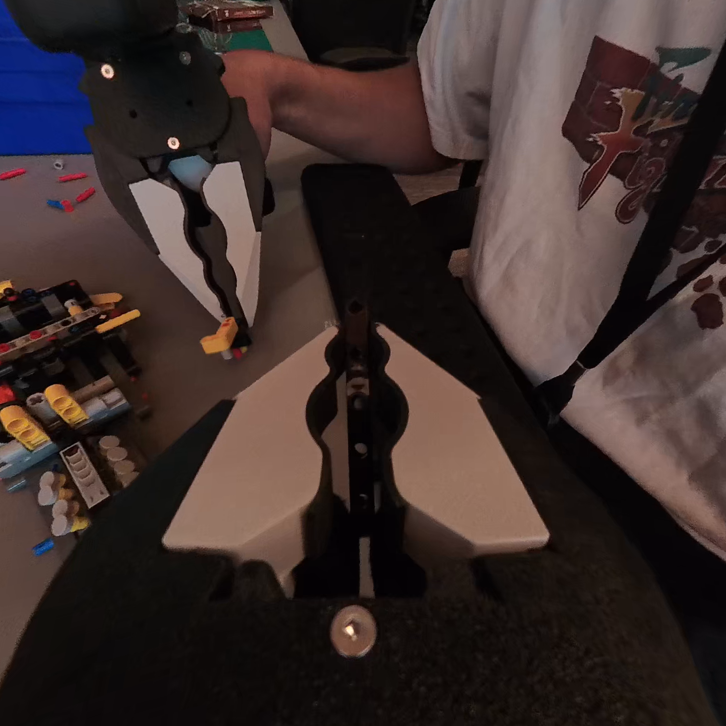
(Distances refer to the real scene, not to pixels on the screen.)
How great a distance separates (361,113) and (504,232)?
193 millimetres

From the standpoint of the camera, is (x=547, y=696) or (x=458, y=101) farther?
(x=458, y=101)

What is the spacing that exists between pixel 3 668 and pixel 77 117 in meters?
0.470

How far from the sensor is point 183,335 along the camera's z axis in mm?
271

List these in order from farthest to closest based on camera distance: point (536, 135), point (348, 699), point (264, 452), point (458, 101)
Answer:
point (458, 101)
point (536, 135)
point (264, 452)
point (348, 699)

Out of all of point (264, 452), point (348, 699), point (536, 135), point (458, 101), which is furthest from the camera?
point (458, 101)

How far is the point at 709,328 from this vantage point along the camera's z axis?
193mm

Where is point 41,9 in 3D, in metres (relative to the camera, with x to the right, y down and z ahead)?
(-0.108, -0.119, 0.129)

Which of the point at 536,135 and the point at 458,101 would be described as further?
the point at 458,101

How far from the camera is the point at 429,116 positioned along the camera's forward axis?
38.4 centimetres

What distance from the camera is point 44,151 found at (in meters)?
0.415

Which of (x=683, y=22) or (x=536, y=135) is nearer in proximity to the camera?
(x=683, y=22)

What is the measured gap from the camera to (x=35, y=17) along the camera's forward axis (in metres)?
0.130

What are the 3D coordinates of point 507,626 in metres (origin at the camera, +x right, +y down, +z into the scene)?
(0.019, 0.034, 0.050)

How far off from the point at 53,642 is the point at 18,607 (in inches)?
6.69

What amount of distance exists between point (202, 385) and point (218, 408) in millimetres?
168

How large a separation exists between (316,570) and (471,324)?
183 millimetres

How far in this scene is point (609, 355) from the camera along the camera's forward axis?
24.1cm

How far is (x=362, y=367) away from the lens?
140mm

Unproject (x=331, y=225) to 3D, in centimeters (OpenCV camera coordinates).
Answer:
(-2.8, -12.2, 34.2)

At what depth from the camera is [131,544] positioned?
0.064m

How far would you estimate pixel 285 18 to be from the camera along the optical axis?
957 millimetres

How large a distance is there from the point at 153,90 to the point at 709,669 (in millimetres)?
464
